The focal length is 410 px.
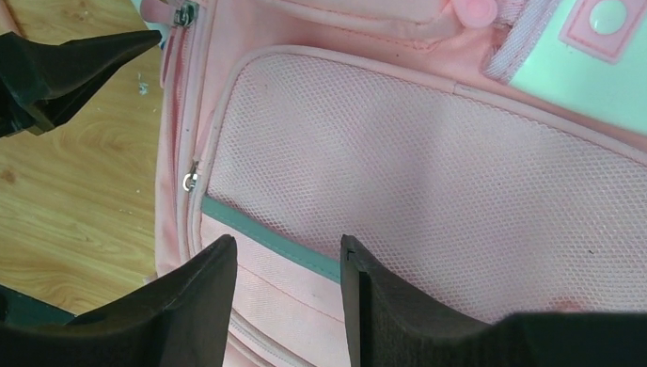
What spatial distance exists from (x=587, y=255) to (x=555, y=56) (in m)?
0.08

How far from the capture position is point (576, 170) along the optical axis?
168mm

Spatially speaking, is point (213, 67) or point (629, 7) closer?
point (629, 7)

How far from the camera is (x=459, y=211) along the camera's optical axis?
17.8 centimetres

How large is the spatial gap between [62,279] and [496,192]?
1.261ft

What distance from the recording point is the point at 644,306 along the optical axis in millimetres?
168

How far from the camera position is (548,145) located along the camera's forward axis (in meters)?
0.17

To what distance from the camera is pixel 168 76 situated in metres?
0.22

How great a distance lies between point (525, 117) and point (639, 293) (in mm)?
85

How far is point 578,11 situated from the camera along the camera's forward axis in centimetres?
15.7

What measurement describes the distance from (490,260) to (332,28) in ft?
0.42

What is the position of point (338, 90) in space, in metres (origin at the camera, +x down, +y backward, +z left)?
(-0.041, -0.182, -0.006)

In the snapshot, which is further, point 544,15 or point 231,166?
point 231,166

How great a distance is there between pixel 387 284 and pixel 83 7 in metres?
0.35

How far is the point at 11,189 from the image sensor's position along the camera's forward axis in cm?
36.5

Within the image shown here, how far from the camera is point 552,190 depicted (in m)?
0.17

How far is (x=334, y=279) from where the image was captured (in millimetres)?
185

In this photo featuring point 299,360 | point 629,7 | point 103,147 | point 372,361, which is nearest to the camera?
point 372,361

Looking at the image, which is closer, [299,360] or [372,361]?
[372,361]

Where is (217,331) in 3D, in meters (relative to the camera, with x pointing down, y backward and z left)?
(0.041, -0.110, 0.030)

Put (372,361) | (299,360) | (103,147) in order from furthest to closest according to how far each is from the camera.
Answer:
1. (103,147)
2. (299,360)
3. (372,361)

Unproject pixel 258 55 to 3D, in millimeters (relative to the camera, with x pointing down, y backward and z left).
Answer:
(-60, -191, 31)

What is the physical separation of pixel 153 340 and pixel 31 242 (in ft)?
1.30
